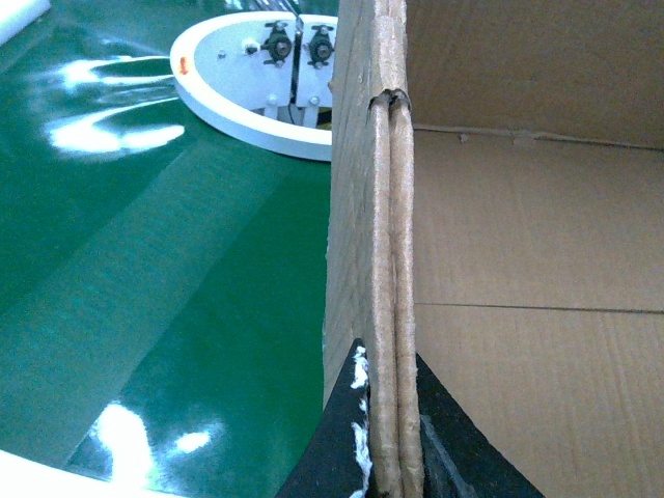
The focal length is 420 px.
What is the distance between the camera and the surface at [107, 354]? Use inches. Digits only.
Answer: 16.8
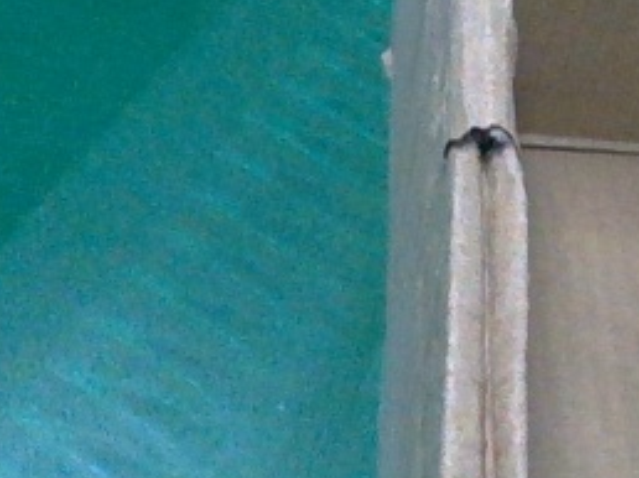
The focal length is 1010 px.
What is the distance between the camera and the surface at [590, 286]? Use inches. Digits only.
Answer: 13.1
